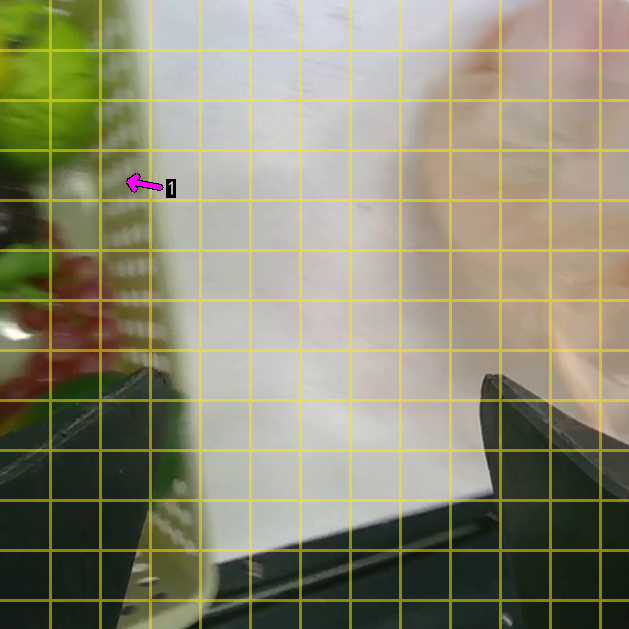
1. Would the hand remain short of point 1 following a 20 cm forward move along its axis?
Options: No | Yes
No
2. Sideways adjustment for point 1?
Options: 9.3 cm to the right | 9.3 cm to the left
9.3 cm to the left
